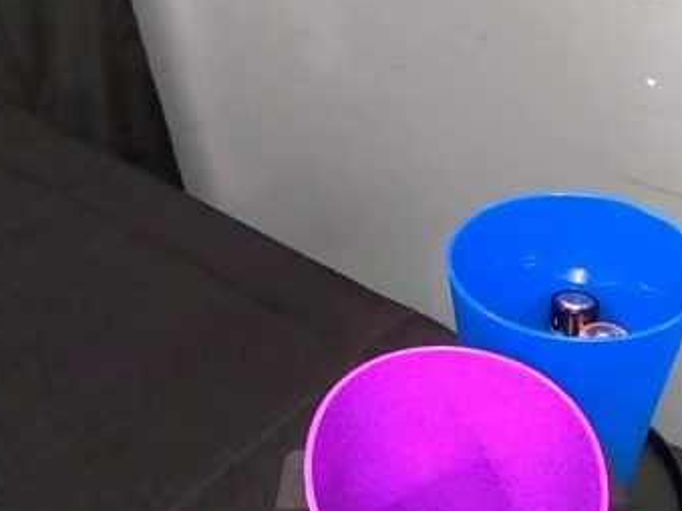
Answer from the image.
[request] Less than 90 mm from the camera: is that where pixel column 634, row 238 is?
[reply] no
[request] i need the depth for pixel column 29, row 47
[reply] 921 mm
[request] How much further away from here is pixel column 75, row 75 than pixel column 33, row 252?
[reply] 424 mm
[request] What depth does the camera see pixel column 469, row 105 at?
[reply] 740 mm
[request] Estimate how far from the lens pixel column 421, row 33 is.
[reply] 737 mm
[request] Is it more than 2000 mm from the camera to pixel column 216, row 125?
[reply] no
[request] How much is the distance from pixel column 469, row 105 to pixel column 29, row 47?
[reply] 523 mm
